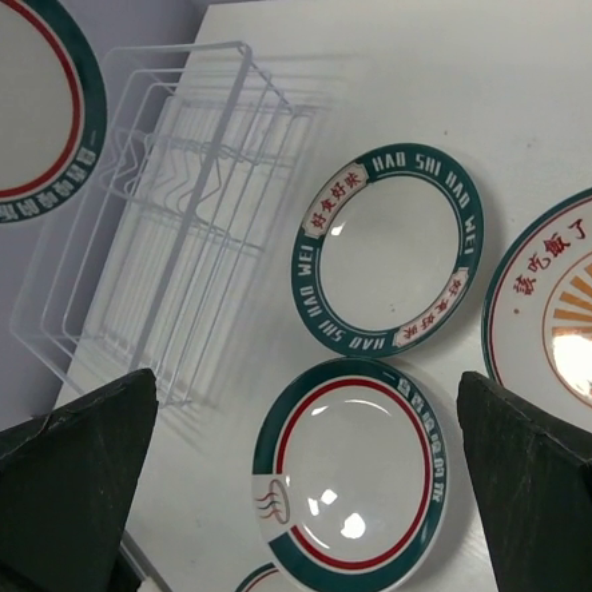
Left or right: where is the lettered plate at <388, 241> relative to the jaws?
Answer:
right
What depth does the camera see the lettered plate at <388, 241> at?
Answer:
49.1 centimetres
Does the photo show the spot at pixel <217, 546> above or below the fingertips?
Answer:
below
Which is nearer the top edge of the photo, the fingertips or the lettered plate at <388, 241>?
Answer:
the lettered plate at <388, 241>
